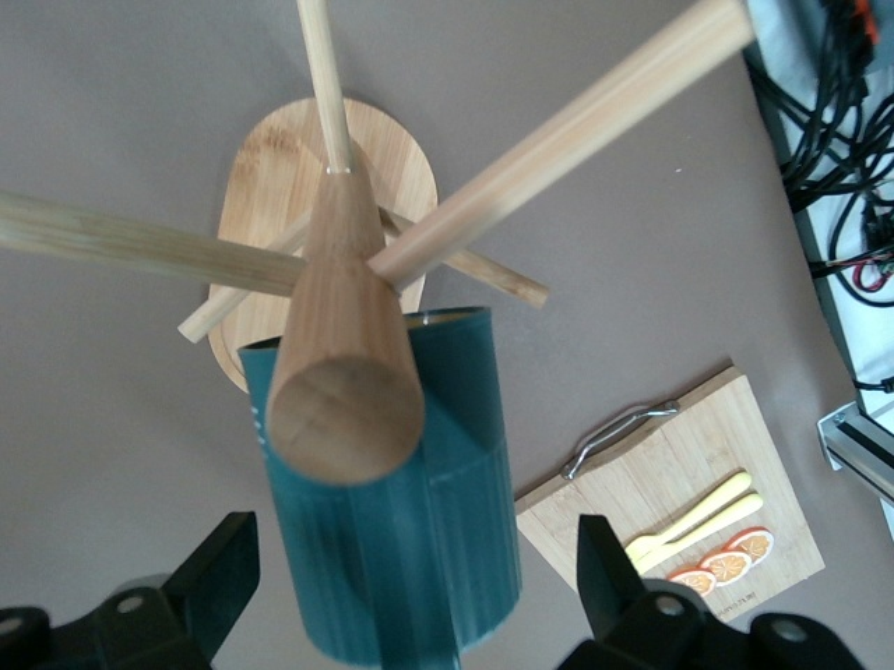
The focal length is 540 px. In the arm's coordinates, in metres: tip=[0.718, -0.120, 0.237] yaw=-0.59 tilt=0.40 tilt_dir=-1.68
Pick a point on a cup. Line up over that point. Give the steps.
Cup: at (398, 559)
Going straight down, the gripper lands at: (417, 545)
Offset right in the image ≈ -0.007 m
Offset up in the image ≈ 0.027 m, ignoring height (the point only appears below the landing spot because of the viewpoint)
Image right, in the arm's axes = (cos(yaw), sin(yaw)) = (cos(-0.59), sin(-0.59)) = (0.831, -0.556)
Image up, in the arm's axes = (-sin(yaw), cos(yaw)) = (0.556, 0.831)
Move = offset right · image right + offset up · image up = -0.007 · (0.831, -0.556) + 0.027 · (0.556, 0.831) = (0.009, 0.026) m
Target = tip + move = (0.718, -0.120) + (0.009, 0.026) = (0.727, -0.094) m
Length of the move = √(0.009² + 0.026²) = 0.028 m
Lined up already (within 0.02 m)? 0.028 ≥ 0.02, so no
